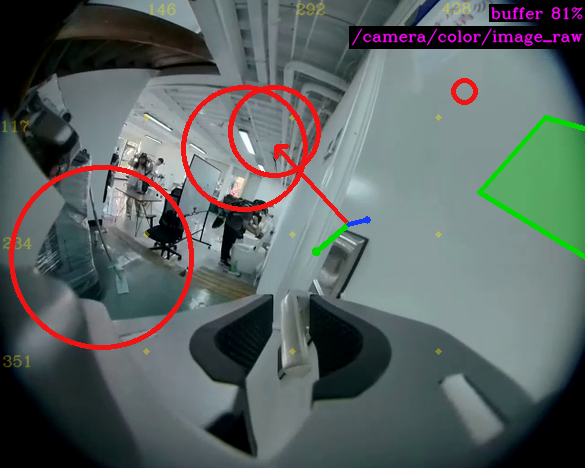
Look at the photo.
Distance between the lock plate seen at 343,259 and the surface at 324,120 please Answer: Straight line: 172.9 cm.
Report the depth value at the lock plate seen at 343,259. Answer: Estimated at 18.7 cm.
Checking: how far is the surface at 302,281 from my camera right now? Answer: I'd estimate 31.0 cm.
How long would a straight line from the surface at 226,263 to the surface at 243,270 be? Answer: Looks like 38.2 cm.
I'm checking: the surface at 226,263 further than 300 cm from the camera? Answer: no
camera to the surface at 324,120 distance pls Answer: That's 130.8 cm.
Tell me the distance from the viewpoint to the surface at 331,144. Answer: Estimated at 54.0 cm.
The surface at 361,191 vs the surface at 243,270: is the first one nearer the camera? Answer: yes
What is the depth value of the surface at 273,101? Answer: Looks like 134.7 cm.
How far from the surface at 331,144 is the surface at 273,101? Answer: approx 152.3 cm
